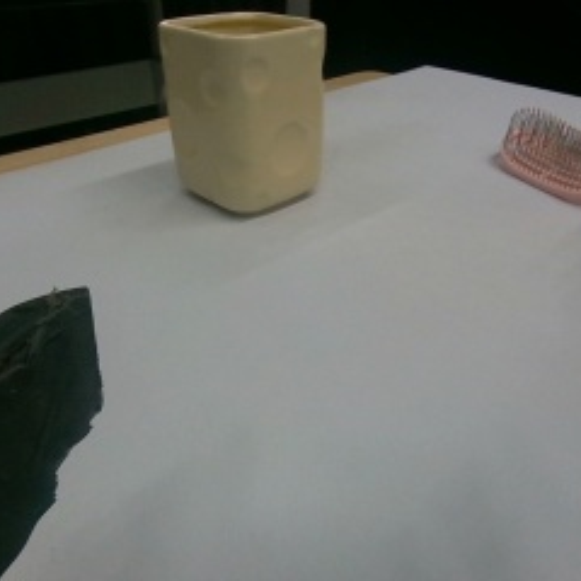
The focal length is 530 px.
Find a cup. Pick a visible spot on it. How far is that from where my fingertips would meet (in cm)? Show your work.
Where the fingertips would meet: pixel (354, 300), depth ≈ 11.2 cm
Cup: pixel (240, 56), depth ≈ 28.4 cm
Forward = object depth - fingertip depth = 28.4 - 11.2 = 17.2 cm
Right of the fingertips ≈ -4.6 cm
Down from the fingertips ≈ -12.9 cm
Distance = √(forward² + right² + down²) = √(17.2² + (-4.6)² + (-12.9)²) = 22.0 cm
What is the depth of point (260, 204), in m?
0.340
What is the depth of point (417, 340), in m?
0.247
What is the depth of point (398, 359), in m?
0.237
